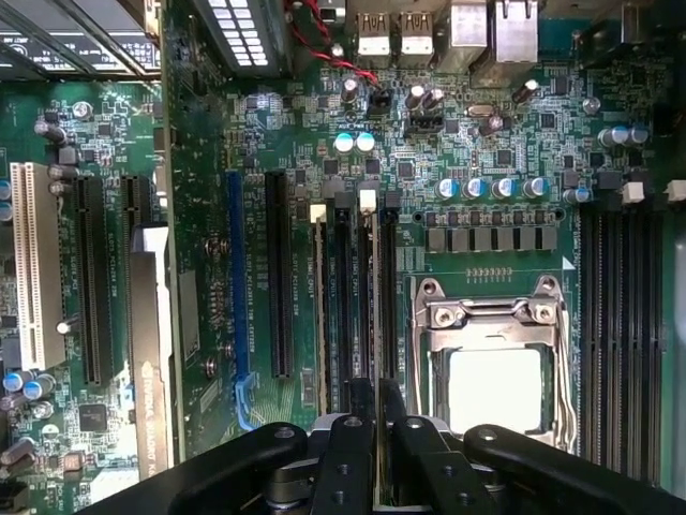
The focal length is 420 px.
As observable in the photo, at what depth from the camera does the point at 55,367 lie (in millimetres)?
188

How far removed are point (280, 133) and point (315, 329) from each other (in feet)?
0.294

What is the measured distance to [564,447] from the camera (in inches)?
7.71

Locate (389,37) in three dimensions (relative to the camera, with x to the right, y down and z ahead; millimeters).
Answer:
(20, -96, 179)

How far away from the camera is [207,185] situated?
0.489 ft

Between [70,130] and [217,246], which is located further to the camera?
[70,130]

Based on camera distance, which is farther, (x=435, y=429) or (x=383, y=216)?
(x=383, y=216)

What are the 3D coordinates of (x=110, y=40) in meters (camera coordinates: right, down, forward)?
(-0.083, -0.080, 0.150)

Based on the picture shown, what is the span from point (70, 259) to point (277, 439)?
14.1cm

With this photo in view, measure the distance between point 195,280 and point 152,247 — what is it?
1.9 cm

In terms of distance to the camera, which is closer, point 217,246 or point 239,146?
point 217,246

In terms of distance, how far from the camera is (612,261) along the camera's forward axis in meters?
0.192

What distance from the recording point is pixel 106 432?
7.48 inches

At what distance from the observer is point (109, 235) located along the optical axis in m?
0.186

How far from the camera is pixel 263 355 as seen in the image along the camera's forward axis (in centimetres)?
19.2

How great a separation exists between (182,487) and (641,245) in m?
0.211

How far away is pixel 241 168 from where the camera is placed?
0.188 m
